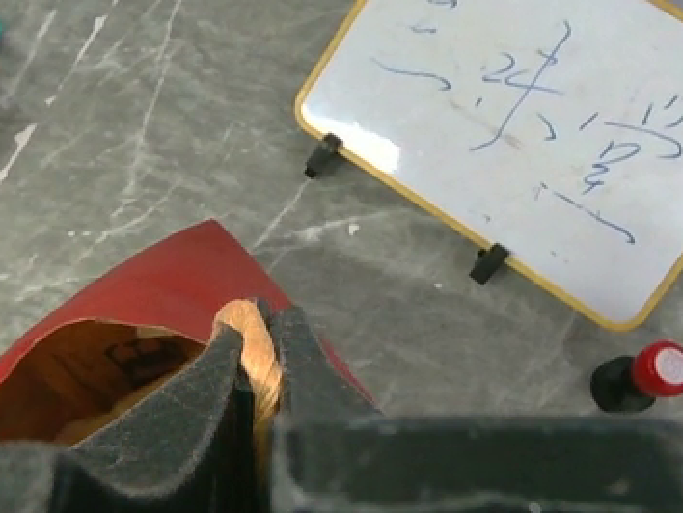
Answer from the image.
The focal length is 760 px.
the whiteboard at pixel x=548, y=97 camera distance (millimeters)	545
the surface at x=230, y=134 depth estimate (millimeters)	594
the surface at x=132, y=112 depth estimate (millimeters)	588
estimated depth of the surface at x=74, y=253 (millimeters)	539
depth of the surface at x=494, y=95 (millimeters)	550
depth of the surface at x=583, y=392 (millimeters)	559
